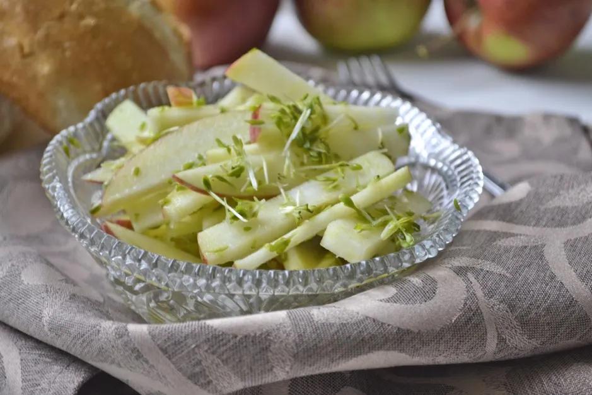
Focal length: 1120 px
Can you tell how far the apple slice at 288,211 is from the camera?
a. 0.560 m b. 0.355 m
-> b
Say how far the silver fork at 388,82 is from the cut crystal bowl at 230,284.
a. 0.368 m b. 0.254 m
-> b
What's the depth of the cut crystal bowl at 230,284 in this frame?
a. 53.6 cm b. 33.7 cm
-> b
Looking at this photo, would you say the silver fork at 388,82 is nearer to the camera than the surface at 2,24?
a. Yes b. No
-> b
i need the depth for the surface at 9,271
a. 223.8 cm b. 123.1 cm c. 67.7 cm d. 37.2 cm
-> d
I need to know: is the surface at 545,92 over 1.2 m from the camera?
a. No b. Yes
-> a
